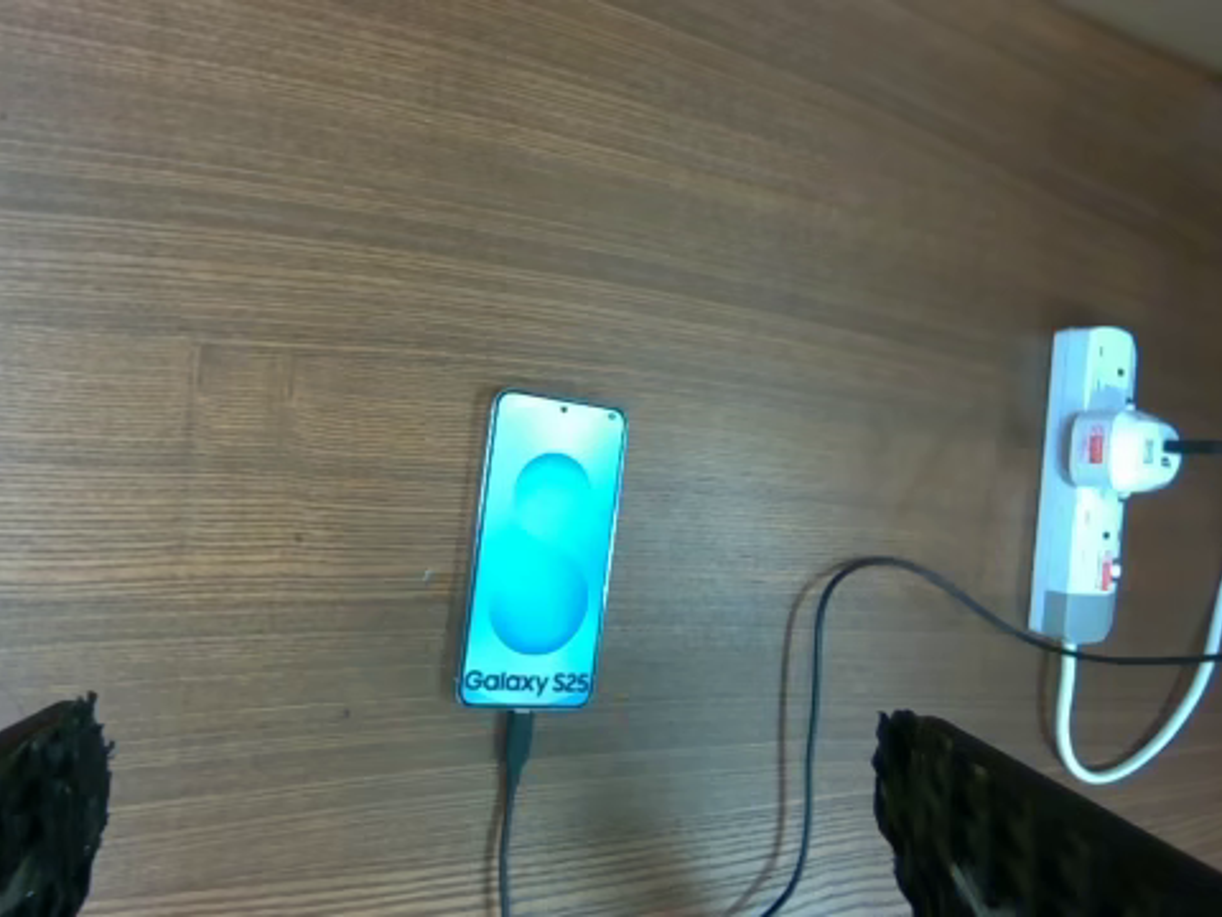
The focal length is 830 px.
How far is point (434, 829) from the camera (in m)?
0.378
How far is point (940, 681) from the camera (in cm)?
51.3
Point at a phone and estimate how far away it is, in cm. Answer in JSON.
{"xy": [553, 449], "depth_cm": 38.8}
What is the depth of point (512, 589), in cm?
38.2
